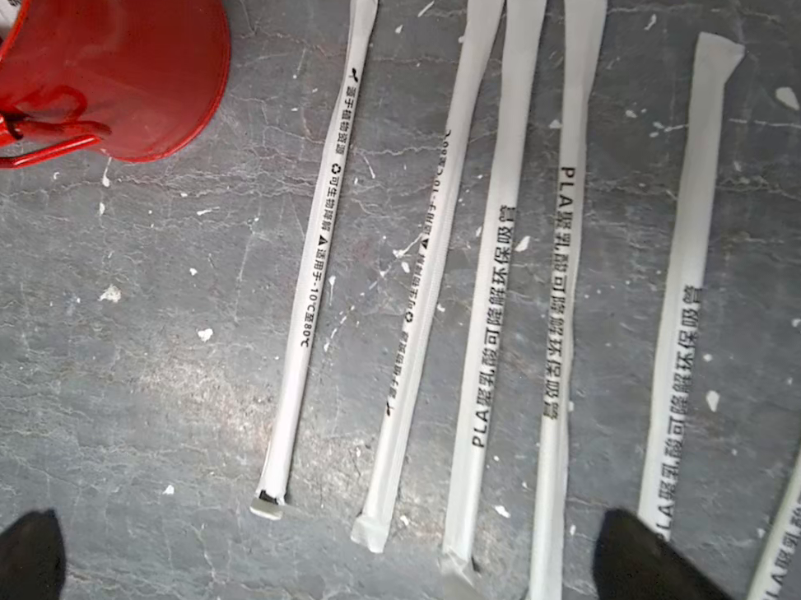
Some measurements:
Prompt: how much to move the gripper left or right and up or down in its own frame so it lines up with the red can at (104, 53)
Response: The sideways and vertical offset from the gripper's axis to the red can at (104, 53) is 73 millimeters to the left and 55 millimeters up.

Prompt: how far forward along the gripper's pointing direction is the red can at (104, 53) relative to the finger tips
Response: Counting only the direction the gripper points, the red can at (104, 53) is ahead of the jaw tips by 112 millimeters.

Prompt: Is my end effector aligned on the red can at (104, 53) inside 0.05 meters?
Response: No.

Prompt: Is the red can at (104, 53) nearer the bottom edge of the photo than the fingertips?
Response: No.

